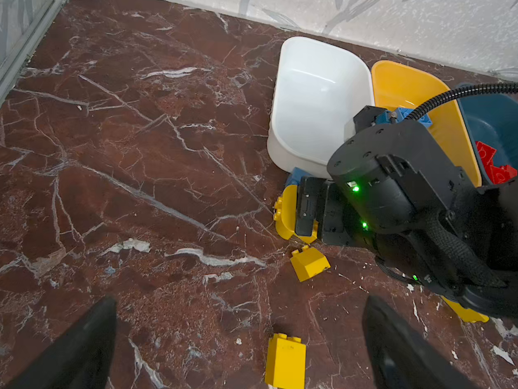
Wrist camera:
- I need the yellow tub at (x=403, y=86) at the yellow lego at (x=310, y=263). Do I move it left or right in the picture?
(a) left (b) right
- a
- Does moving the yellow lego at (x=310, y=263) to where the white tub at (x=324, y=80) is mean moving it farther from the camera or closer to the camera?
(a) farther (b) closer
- a
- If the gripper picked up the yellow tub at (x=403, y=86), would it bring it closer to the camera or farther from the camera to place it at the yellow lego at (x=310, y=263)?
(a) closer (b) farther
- a
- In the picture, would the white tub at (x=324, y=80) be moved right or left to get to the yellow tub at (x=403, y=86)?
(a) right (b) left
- a
